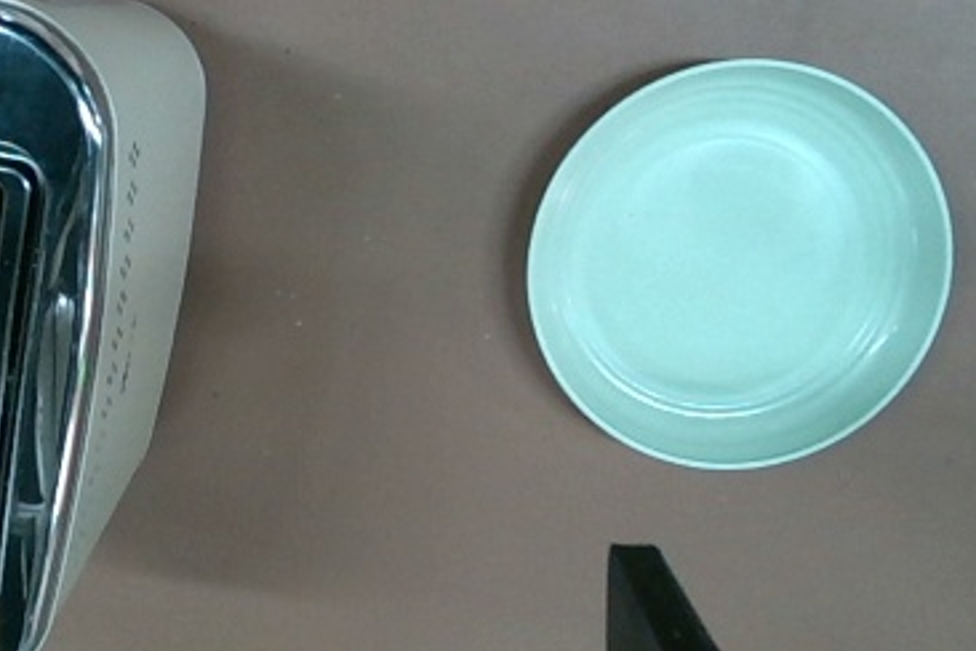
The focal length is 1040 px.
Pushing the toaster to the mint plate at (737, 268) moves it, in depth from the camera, farther
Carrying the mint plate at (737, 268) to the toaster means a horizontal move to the left in the frame.
